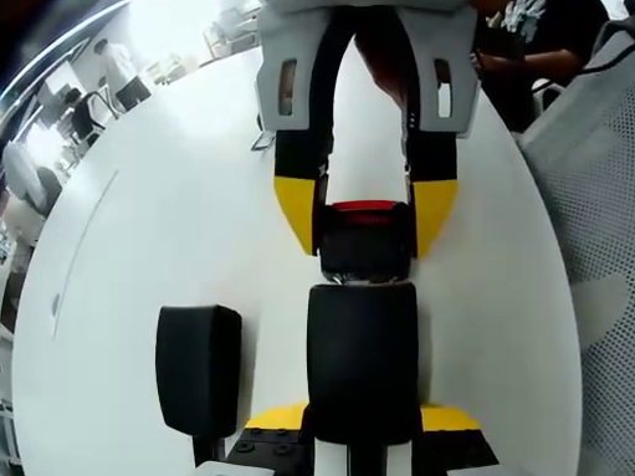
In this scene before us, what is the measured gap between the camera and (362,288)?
0.109 meters

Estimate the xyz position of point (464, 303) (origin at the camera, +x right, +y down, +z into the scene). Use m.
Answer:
(0.080, 0.035, 0.125)

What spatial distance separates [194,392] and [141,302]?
112mm

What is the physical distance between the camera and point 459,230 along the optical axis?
14.9 cm

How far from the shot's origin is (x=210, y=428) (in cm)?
10.2

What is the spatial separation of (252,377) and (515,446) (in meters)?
0.154

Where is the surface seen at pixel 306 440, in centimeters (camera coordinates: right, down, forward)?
(-0.7, 6.8, 7.0)

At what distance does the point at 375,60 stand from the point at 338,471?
218mm

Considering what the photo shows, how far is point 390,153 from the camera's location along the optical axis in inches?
7.69

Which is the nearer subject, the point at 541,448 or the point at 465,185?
the point at 541,448

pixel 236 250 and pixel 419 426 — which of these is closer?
pixel 419 426

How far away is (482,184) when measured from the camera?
16.4 centimetres

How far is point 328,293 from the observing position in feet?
0.367

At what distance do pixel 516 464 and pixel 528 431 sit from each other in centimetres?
2.0

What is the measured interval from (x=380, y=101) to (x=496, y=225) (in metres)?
0.173

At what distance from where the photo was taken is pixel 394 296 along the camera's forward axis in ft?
0.342

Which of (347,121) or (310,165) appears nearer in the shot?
(310,165)

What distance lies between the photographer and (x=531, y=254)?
0.422ft

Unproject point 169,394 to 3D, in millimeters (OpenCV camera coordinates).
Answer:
(-86, 80, 110)

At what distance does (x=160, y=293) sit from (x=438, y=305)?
0.195 metres

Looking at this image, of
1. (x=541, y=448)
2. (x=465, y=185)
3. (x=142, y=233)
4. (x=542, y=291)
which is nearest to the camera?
(x=541, y=448)

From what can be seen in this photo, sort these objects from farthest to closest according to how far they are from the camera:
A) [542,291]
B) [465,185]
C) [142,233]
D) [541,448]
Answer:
[142,233] → [465,185] → [542,291] → [541,448]

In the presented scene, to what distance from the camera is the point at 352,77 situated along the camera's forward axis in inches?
11.18
